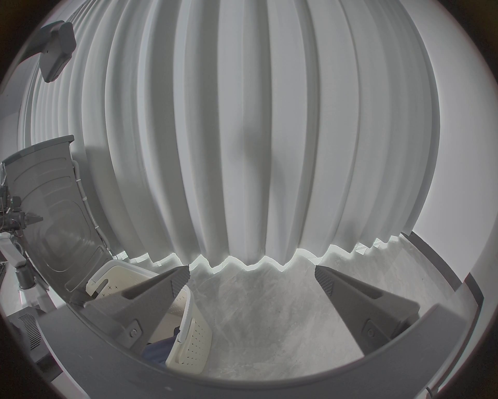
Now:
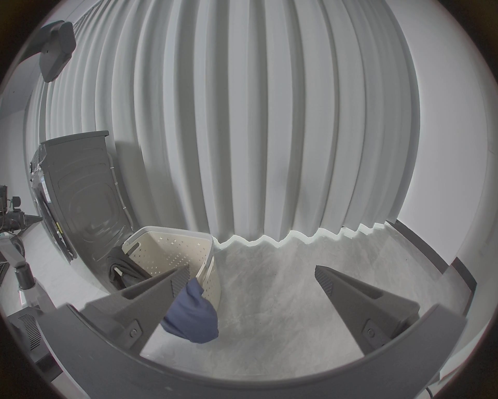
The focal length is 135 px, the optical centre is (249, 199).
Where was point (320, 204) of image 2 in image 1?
[336, 221]
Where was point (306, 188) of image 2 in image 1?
[320, 202]
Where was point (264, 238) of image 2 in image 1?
[266, 259]
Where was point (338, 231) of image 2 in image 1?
[351, 248]
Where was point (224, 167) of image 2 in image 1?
[212, 175]
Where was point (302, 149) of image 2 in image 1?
[317, 151]
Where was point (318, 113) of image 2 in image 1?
[339, 103]
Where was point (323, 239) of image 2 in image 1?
[336, 259]
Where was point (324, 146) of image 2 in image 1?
[346, 148]
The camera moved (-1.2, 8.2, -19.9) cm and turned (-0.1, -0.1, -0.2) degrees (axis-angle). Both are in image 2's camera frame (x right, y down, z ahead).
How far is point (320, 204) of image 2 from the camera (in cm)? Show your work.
Match in image 1: (336, 221)
Lens distortion: too large to triangulate
Estimated depth ≈ 79.6 cm
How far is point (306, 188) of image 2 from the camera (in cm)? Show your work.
Match in image 1: (320, 202)
Lens distortion: too large to triangulate
Estimated depth ≈ 80.6 cm
